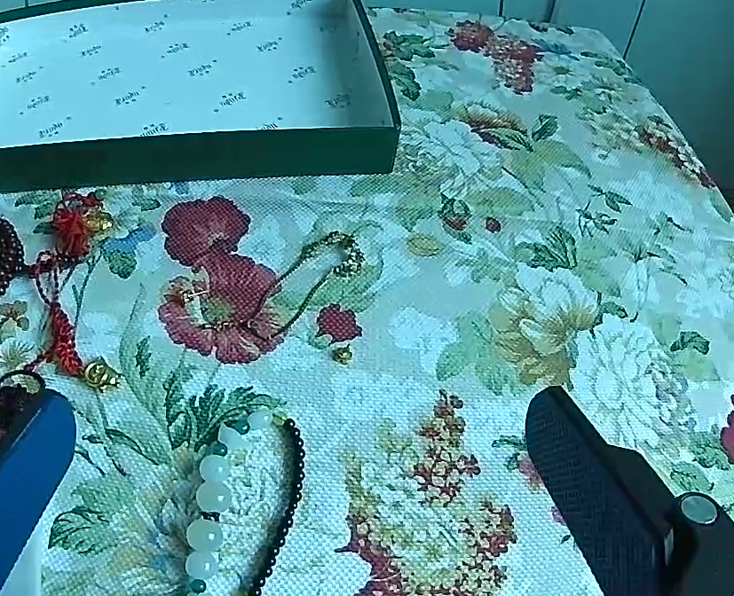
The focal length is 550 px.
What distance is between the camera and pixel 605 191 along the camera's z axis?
1.103 feet

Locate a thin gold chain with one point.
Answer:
(294, 282)

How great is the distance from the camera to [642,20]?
564mm

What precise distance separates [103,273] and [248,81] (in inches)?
7.26

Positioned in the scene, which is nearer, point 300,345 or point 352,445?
point 352,445

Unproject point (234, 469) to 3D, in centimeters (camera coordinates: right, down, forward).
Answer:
(-5.2, 7.1, 21.1)

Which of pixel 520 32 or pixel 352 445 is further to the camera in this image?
pixel 520 32

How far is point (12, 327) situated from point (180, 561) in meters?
0.143

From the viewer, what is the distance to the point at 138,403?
22.1cm

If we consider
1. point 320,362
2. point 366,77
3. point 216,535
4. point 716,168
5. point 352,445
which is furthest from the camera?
point 716,168

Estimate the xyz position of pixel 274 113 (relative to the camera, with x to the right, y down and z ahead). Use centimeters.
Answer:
(-5.9, -12.1, 34.1)

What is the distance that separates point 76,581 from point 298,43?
0.392 metres

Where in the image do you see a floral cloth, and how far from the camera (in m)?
[569,291], 0.284 m

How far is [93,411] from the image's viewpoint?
0.705 ft

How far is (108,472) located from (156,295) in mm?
92

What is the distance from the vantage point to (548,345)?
0.263 metres

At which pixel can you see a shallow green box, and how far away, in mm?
[143,173], 288 mm

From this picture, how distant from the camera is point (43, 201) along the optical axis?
10.98 inches

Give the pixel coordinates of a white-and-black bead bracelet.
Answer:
[249, 513]

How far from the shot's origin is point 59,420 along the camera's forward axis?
0.327ft

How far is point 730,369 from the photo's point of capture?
0.266 metres
